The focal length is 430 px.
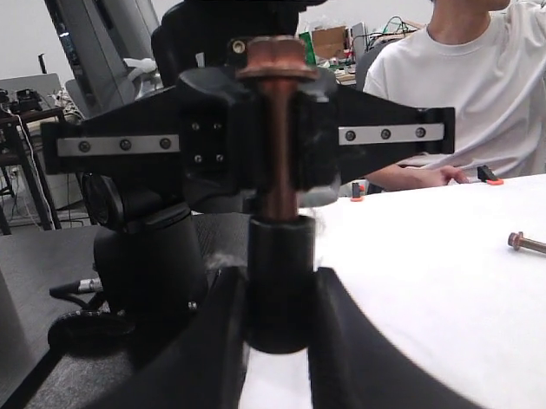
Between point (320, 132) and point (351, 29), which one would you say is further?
point (351, 29)

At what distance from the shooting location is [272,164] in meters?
0.10

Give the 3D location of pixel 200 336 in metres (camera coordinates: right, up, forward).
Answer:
(-0.014, -0.025, 0.082)

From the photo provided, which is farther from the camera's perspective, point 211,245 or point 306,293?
point 211,245

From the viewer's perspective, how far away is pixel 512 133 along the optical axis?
2.645 ft

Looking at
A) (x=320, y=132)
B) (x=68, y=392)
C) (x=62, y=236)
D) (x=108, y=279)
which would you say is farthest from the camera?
(x=62, y=236)

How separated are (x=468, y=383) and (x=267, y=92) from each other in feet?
0.92

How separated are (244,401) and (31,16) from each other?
3754mm

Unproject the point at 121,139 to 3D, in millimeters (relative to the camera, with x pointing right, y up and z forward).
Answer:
(-59, 25, 164)

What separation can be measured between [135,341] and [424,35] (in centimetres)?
75.8

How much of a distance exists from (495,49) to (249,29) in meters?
0.75

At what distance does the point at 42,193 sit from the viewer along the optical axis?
96.63 inches

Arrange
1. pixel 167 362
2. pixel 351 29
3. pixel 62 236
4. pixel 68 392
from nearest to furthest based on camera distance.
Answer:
pixel 167 362 < pixel 68 392 < pixel 62 236 < pixel 351 29

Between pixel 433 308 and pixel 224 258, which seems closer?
pixel 433 308

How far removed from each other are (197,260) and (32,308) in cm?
20.9

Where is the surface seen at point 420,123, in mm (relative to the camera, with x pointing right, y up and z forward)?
(61, 34, 175)

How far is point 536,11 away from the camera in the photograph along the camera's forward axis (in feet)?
2.50

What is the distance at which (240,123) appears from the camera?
0.326 ft

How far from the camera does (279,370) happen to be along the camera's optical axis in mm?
332

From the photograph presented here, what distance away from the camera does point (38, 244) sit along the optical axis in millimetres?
669

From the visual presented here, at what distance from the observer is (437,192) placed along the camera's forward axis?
2.073 ft

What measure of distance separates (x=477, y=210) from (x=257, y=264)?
20.40 inches

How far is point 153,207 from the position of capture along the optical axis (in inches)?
15.05
